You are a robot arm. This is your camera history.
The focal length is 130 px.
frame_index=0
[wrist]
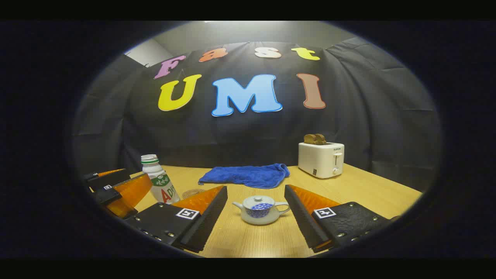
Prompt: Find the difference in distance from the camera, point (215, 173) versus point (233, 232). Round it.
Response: 37 centimeters.

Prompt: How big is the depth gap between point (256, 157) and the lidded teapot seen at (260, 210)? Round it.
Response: 47 centimeters.

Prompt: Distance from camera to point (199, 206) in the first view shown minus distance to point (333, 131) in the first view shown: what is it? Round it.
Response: -52 centimeters.

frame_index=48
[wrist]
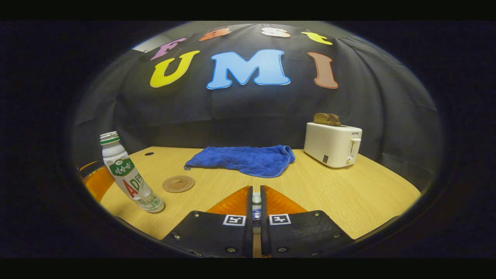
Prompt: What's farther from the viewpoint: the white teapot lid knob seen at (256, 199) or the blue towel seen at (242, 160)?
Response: The blue towel.

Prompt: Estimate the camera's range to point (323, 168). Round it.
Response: 35 centimeters.

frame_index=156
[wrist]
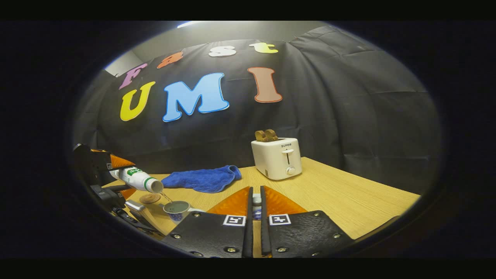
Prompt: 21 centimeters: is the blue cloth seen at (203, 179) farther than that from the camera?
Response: Yes.

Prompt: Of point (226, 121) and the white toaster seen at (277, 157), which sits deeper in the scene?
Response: Point (226, 121).

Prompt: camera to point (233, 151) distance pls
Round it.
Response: 61 centimeters.

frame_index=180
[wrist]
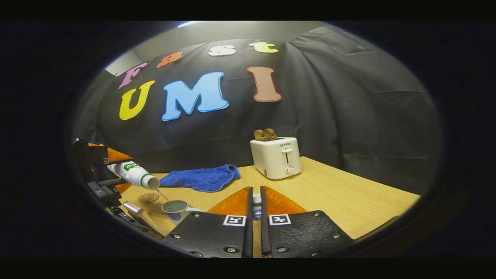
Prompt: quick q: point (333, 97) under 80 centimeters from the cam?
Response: Yes.

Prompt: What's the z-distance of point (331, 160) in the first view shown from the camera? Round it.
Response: 37 centimeters.

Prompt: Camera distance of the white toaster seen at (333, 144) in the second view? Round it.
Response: 32 centimeters.

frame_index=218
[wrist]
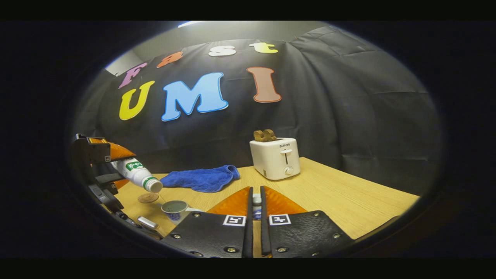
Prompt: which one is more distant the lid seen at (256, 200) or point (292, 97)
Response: Point (292, 97).

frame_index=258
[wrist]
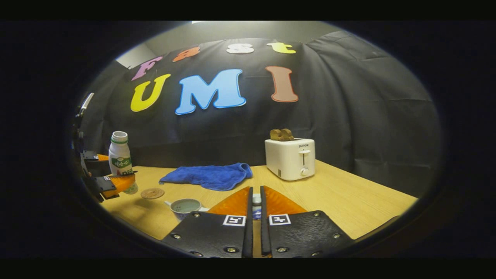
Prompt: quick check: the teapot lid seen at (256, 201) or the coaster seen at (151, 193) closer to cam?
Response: The teapot lid.

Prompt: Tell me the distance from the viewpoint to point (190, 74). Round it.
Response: 57 centimeters.

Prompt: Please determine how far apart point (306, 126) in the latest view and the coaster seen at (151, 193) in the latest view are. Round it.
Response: 76 centimeters.

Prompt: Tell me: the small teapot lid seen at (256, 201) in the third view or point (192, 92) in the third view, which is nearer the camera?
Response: The small teapot lid seen at (256, 201) in the third view.

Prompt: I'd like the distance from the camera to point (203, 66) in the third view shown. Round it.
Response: 58 centimeters.

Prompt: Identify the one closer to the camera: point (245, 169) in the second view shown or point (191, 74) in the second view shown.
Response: Point (245, 169) in the second view shown.

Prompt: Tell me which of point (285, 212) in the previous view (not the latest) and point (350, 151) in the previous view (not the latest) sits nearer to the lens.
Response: Point (285, 212) in the previous view (not the latest).

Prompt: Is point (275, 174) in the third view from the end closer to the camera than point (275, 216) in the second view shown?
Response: No.

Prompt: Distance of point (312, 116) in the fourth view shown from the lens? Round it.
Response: 56 centimeters.

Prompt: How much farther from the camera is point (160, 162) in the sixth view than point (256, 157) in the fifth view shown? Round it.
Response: 9 centimeters.

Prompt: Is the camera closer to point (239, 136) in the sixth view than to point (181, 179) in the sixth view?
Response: No.

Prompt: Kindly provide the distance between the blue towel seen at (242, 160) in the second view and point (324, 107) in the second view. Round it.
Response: 47 centimeters.

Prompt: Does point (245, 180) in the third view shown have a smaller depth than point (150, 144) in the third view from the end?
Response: Yes.

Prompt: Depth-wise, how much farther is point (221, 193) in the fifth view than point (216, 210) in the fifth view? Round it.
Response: 27 centimeters.

